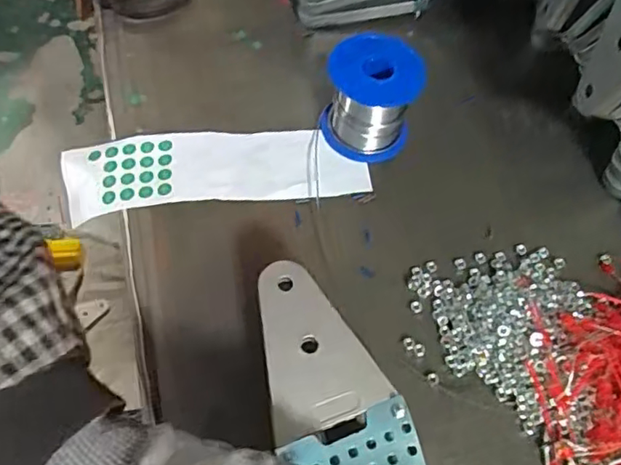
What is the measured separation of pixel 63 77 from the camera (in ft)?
4.958

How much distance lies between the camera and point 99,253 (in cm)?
130.5

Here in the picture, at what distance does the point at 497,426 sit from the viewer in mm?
330

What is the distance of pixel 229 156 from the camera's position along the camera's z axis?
41.3 centimetres

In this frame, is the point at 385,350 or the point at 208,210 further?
the point at 208,210

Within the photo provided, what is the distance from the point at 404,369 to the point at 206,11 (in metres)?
0.345

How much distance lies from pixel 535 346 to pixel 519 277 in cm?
4.8

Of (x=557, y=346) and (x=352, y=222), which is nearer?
(x=557, y=346)

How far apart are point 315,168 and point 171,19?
0.643ft

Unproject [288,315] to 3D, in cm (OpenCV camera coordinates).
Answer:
(-1.2, 4.5, 31.1)

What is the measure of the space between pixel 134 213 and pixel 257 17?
0.222 meters

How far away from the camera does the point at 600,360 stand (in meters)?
0.339

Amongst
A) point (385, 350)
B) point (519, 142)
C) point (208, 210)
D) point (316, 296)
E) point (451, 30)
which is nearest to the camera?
point (316, 296)

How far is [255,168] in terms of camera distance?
0.412 metres

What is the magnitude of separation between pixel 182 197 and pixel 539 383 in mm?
252

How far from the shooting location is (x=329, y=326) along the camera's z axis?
1.014 ft

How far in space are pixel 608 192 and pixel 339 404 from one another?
0.271m

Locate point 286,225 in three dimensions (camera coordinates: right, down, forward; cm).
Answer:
(-1.6, -0.5, 39.3)

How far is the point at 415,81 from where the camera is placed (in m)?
0.380

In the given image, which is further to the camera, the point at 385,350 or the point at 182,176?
the point at 182,176

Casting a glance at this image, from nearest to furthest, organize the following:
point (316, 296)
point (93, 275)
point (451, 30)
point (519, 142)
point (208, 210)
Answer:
point (316, 296)
point (208, 210)
point (519, 142)
point (451, 30)
point (93, 275)

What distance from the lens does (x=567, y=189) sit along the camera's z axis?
0.433 metres

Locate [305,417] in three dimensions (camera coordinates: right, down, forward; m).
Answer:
(-0.002, 0.092, 0.287)
